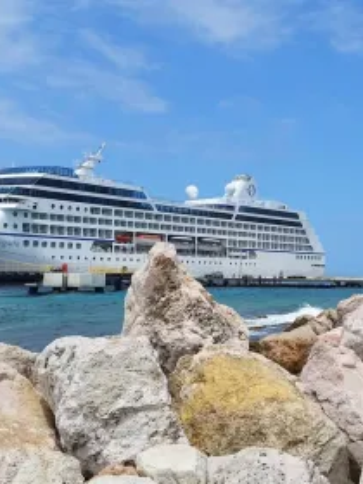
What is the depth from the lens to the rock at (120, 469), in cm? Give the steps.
Edge pixels: (96, 475), (139, 475)
Real span parallel to the image plane ≈ 24.0 cm
Span in pixels = 139 - 96 = 43 px
Focal length ≈ 780 px
Distance = focal length × real span / span in pixels = 780 × 24.0 / 43 = 435.3 cm
